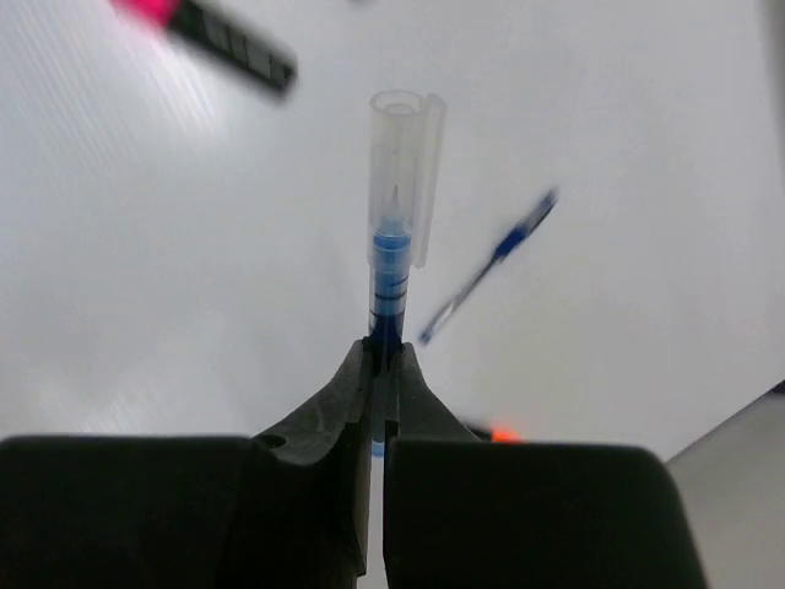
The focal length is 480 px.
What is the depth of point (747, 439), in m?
0.515
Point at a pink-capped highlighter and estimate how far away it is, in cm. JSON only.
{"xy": [205, 30], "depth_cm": 26.4}
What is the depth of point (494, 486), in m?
0.032
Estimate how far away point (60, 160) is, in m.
0.266
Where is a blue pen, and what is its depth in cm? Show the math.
Position in the image: (519, 233)
Opposite edges: (419, 340), (556, 194)
Size in the image = sqrt((556 - 419)^2 + (340 - 194)^2) = 200 px
True size: about 15.2 cm
Distance from the camera = focal length * true size / size in the image = 480 * 15.2 / 200 = 36.5 cm
